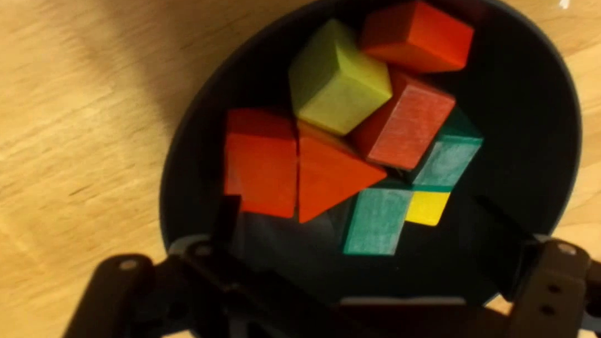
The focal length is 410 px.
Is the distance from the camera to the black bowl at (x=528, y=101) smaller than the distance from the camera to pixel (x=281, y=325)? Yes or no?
no
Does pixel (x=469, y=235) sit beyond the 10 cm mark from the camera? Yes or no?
yes
